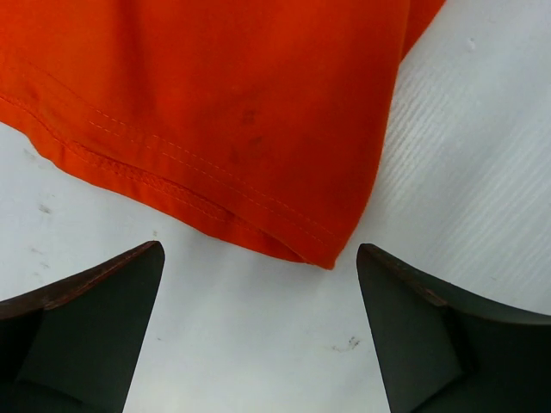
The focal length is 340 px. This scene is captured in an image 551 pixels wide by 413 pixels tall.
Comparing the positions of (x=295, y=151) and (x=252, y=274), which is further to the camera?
(x=252, y=274)

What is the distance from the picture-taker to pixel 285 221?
16.5 centimetres

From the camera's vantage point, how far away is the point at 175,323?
20.5 centimetres

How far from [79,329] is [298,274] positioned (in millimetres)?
117

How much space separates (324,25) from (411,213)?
0.095 metres

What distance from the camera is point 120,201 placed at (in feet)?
0.580

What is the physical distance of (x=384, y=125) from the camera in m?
0.145

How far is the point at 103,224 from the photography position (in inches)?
7.22

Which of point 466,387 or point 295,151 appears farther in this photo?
point 295,151

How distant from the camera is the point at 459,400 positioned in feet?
0.245

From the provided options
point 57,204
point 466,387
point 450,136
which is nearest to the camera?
point 466,387

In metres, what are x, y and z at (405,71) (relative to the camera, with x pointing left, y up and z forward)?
(-0.056, 0.059, 0.141)

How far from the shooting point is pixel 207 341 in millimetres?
209

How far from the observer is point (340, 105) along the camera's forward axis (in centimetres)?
14.2

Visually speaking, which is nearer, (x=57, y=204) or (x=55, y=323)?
(x=55, y=323)

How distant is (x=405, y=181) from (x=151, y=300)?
0.412 ft

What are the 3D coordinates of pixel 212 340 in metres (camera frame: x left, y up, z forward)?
(0.037, -0.080, 0.208)

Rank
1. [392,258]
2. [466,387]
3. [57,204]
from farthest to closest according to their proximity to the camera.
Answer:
1. [57,204]
2. [392,258]
3. [466,387]

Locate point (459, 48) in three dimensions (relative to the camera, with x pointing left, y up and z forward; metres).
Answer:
(-0.076, 0.067, 0.135)

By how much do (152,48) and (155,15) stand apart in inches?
0.49

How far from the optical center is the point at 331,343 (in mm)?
200

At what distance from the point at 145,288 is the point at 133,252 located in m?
0.016
